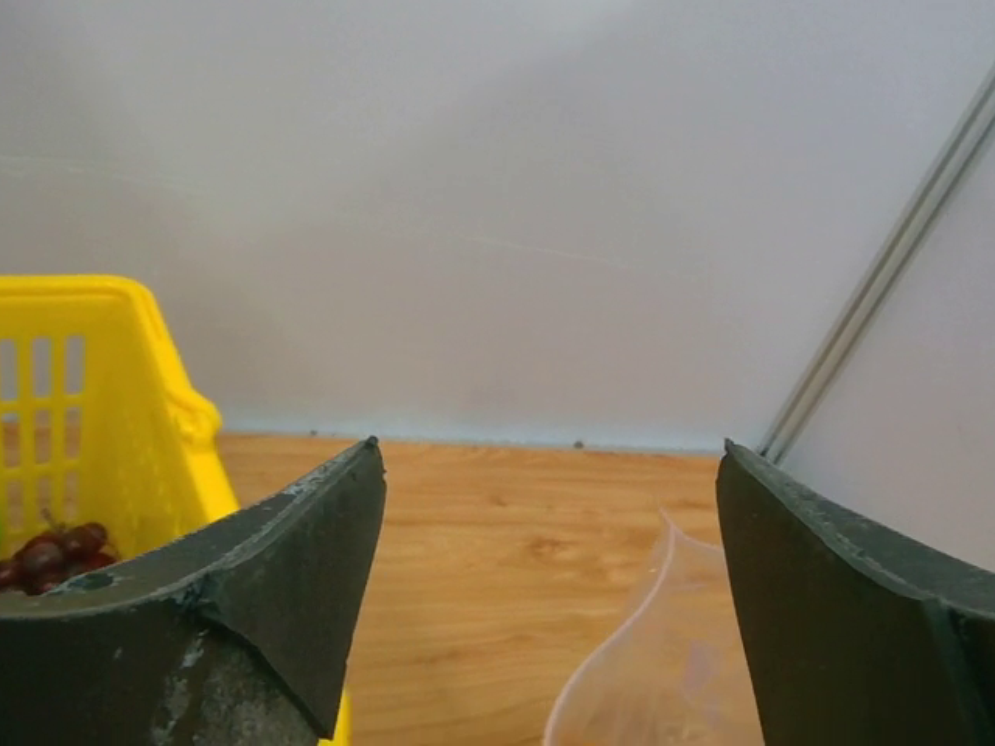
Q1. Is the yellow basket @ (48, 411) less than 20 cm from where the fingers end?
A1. No.

